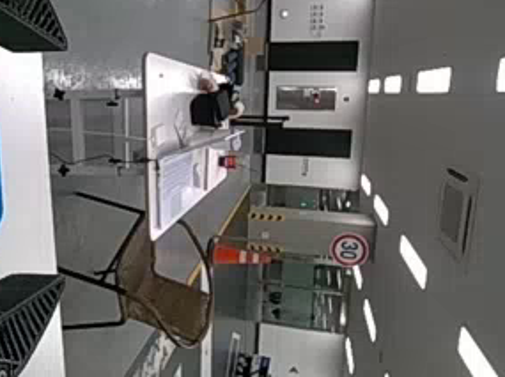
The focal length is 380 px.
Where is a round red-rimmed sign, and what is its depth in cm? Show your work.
Position in the image: (348, 250)
Edges: (330, 250), (367, 250)
Apparent size = 367 - 330 = 37 px
Actual size: about 45.4 cm
Distance = focal length * actual size / apparent size = 380 * 45.4 / 37 = 466.3 cm
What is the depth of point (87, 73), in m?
2.194
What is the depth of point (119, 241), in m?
2.577
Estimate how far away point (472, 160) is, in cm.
362.1
